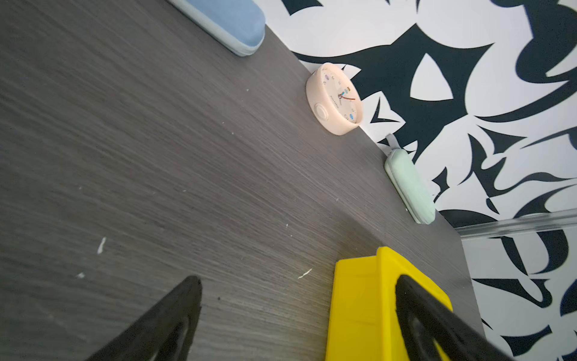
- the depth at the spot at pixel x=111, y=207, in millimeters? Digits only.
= 145
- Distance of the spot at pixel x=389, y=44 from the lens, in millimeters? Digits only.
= 366
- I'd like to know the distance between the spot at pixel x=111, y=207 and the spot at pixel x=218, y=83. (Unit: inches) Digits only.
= 6.6
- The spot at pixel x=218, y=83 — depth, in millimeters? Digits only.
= 246
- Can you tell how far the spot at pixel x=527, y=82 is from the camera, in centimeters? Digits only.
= 36.8
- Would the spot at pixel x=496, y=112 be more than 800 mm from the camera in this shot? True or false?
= false
